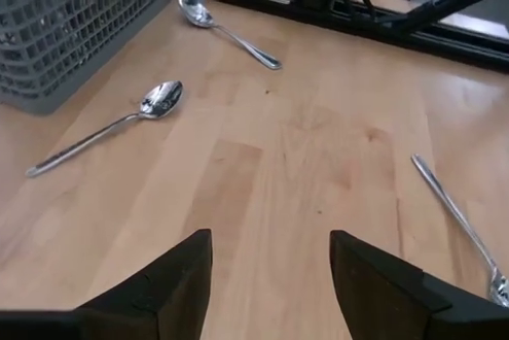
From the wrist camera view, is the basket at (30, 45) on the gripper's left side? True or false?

True

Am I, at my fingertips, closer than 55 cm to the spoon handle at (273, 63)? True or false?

True

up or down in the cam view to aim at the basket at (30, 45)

Up

